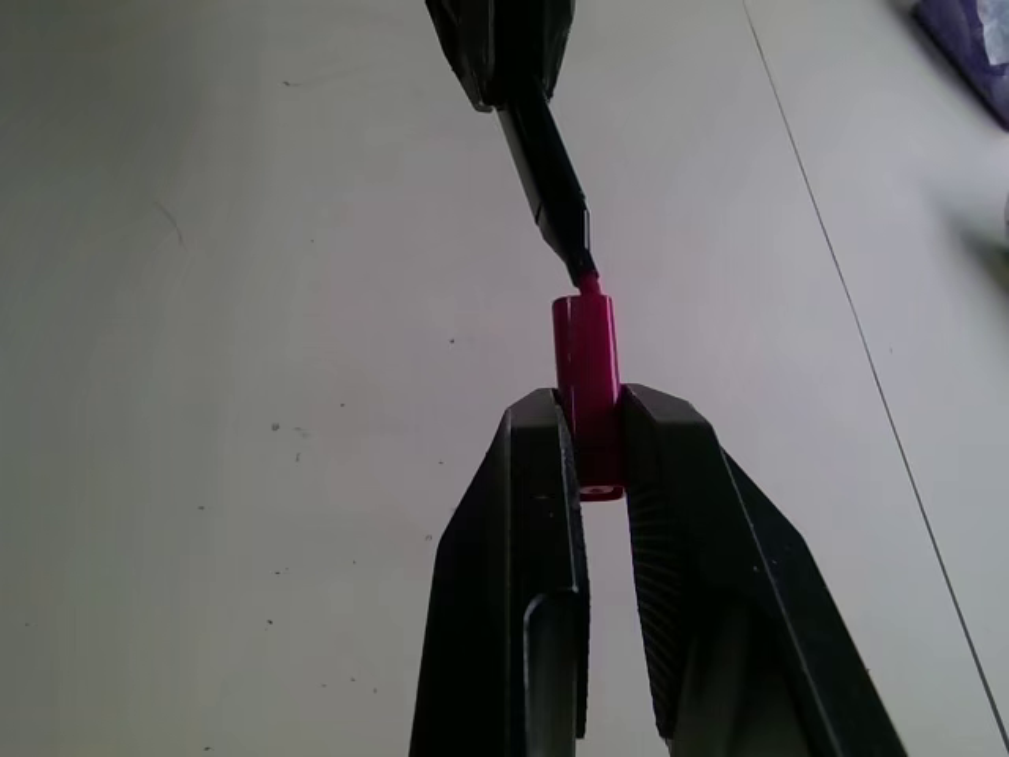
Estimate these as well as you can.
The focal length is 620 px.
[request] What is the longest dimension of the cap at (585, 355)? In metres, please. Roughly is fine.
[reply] 0.03 m
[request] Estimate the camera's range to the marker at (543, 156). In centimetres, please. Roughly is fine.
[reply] 11 cm
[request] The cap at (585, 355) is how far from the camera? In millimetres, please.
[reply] 100 mm
